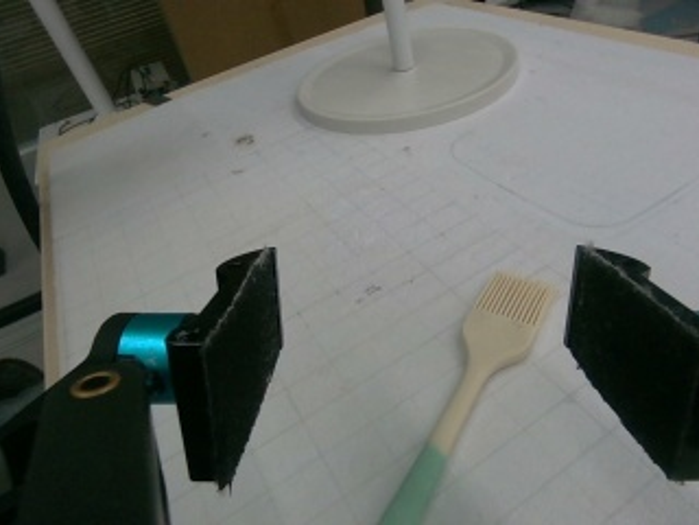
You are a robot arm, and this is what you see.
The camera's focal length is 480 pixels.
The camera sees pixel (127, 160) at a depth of 45.1 centimetres.
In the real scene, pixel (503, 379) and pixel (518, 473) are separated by 4.0 centimetres, point to point.
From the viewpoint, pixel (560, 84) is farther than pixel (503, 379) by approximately 18.3 centimetres.
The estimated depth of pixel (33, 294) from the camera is 144.2 centimetres.
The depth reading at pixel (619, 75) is 37.1 centimetres.
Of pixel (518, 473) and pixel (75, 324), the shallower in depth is pixel (518, 473).
